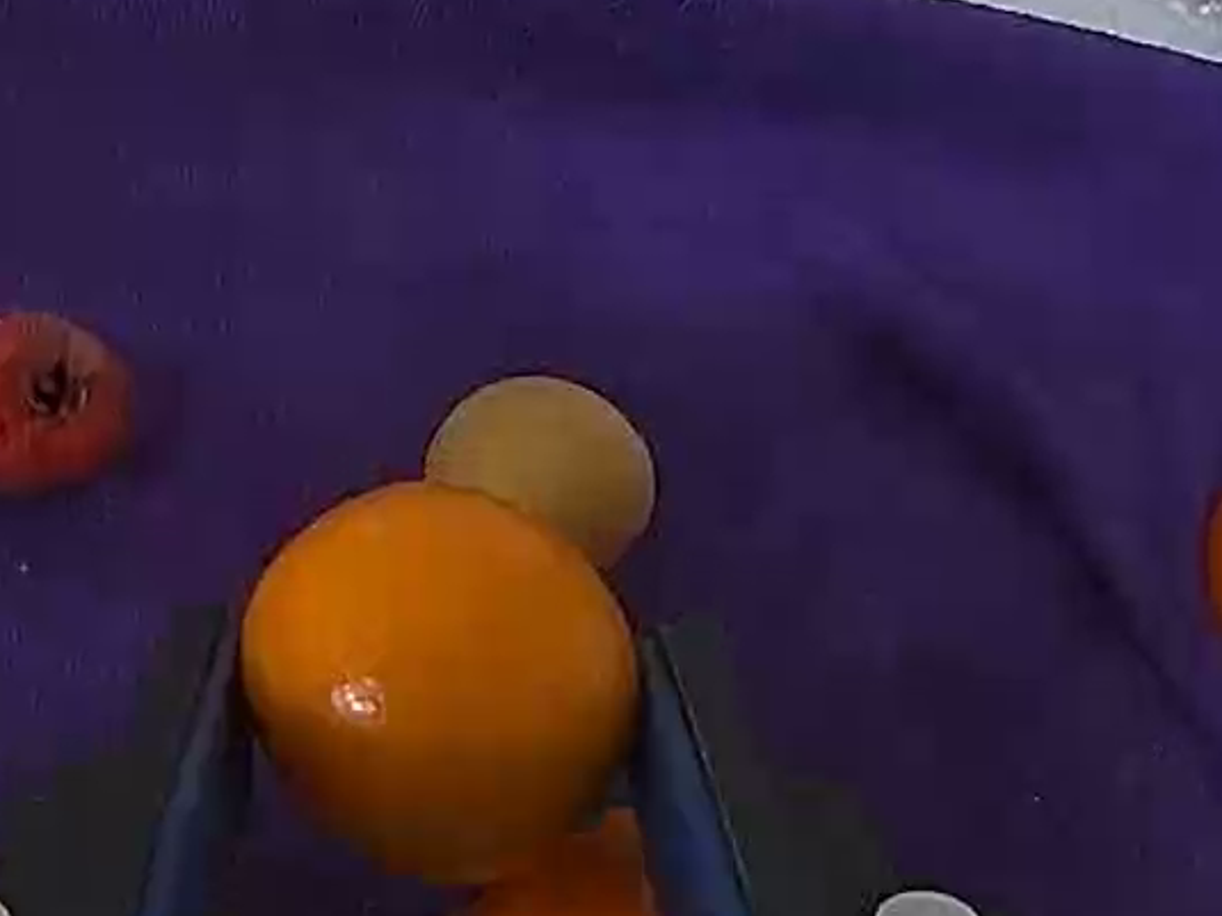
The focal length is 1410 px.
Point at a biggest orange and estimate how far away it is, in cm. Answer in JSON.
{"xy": [439, 672], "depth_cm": 10.2}
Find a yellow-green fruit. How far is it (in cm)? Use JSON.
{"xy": [542, 446], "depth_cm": 16.5}
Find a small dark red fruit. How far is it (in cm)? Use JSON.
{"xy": [21, 394], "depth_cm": 15.3}
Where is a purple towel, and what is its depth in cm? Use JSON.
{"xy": [946, 300], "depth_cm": 22.8}
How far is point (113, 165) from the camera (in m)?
0.199
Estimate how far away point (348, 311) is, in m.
0.196
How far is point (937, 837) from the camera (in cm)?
16.6
